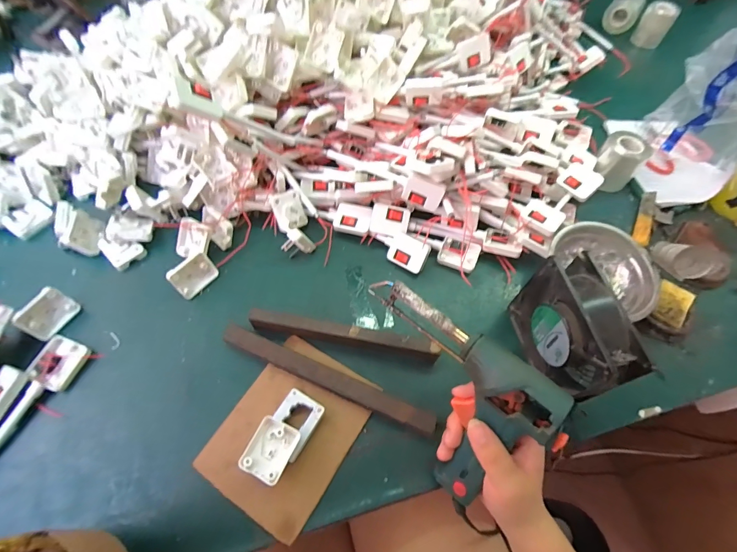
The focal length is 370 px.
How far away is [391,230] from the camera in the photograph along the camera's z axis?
18.57 inches

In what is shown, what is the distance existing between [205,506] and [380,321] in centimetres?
24.2

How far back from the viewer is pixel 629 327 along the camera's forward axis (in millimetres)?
314

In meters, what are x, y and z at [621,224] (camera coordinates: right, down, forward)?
(0.360, -0.074, 0.532)

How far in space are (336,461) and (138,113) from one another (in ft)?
1.523

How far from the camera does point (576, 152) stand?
21.80 inches

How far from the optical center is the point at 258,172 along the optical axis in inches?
20.06

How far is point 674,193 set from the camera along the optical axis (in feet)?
1.818

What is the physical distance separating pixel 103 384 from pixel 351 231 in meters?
0.317

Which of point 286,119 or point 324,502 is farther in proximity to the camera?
point 286,119

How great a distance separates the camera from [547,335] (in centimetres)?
37.4

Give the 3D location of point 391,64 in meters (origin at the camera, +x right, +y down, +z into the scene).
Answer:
(0.029, -0.275, 0.484)

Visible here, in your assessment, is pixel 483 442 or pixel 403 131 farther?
pixel 403 131

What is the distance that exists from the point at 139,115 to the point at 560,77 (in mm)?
708

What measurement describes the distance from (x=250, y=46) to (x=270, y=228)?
0.226 meters

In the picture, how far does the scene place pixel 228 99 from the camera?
1.584 feet

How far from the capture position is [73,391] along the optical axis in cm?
38.0

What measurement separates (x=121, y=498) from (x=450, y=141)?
471mm

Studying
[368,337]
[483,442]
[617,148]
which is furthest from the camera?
[617,148]

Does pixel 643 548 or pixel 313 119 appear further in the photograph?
pixel 643 548

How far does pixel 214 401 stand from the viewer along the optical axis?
37.8 cm

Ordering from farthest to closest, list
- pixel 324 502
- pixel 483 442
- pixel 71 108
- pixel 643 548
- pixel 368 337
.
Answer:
1. pixel 643 548
2. pixel 71 108
3. pixel 368 337
4. pixel 324 502
5. pixel 483 442

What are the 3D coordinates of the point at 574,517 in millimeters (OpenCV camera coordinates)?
(506, 594, 917)
